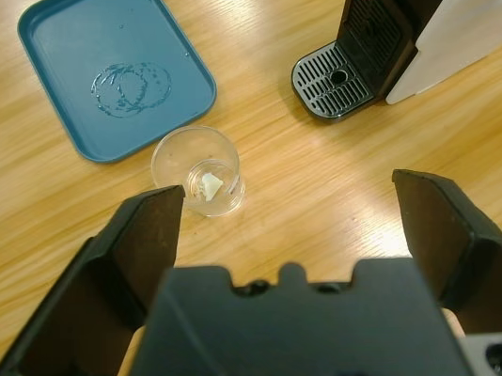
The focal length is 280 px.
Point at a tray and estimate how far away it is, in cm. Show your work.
Location: (109, 62)
Opposite edges: (48, 97), (179, 26)
Size in the image = √((179 - 48)² + (97 - 26)²) = 149 px
Real size ≈ 17.3 cm
Distance = focal length × real size / size in the image = 280 × 17.3 / 149 = 32.5 cm
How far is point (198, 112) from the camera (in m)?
0.328
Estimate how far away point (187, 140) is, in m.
0.297
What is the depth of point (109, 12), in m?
0.343
